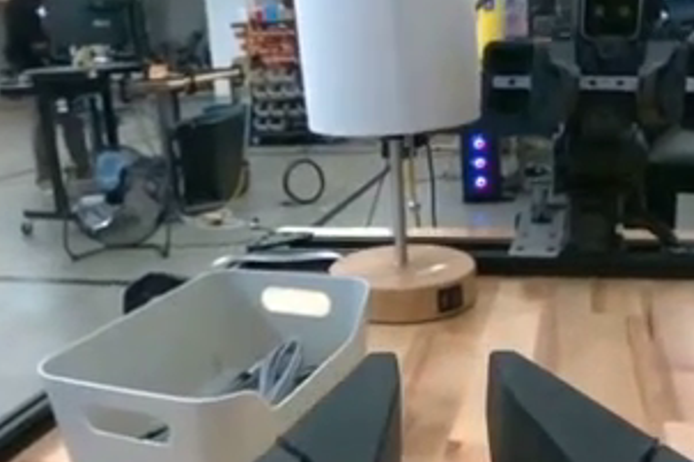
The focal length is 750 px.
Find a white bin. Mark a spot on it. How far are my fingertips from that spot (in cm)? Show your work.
Where the fingertips would meet: pixel (443, 386), depth ≈ 11.0 cm
White bin: pixel (162, 440), depth ≈ 38.9 cm
Forward = object depth - fingertip depth = 38.9 - 11.0 = 27.9 cm
Right of the fingertips ≈ -12.1 cm
Down from the fingertips ≈ 7.7 cm
Total distance = √(forward² + right² + down²) = √(27.9² + (-12.1)² + 7.7²) = 31.4 cm
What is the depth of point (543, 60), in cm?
53.7
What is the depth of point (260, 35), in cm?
396.1
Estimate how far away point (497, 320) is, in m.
0.564
